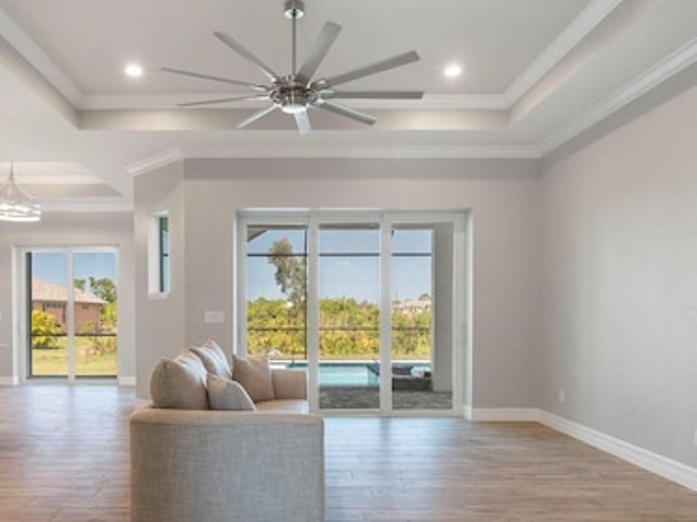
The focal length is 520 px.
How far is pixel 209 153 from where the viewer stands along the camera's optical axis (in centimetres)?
572

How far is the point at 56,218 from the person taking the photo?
8339mm

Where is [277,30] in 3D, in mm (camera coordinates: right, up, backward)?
(-535, 1644, -3968)

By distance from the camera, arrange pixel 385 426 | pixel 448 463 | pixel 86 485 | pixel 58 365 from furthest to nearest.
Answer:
1. pixel 58 365
2. pixel 385 426
3. pixel 448 463
4. pixel 86 485

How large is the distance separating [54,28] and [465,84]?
11.4ft

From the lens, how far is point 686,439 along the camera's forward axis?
384 cm

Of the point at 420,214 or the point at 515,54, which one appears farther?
the point at 420,214

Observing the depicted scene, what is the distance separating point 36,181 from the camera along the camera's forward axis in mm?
7853

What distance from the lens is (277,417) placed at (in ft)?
8.22

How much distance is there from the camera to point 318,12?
3766 millimetres

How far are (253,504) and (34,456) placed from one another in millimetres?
2735

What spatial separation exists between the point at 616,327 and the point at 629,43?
87.4 inches

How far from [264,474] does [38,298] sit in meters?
7.71

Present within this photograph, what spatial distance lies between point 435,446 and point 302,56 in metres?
3.50

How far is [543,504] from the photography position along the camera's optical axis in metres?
3.29

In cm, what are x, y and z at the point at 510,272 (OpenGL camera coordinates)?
(177, -16, -608)

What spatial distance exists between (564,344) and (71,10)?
516cm

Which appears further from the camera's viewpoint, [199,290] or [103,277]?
[103,277]

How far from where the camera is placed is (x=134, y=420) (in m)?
2.45

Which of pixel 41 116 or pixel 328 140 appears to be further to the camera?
pixel 328 140

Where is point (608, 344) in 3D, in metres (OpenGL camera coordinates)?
(2.26, -0.76, -4.80)

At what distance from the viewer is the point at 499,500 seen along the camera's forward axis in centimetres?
332

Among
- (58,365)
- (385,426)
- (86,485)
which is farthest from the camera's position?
(58,365)
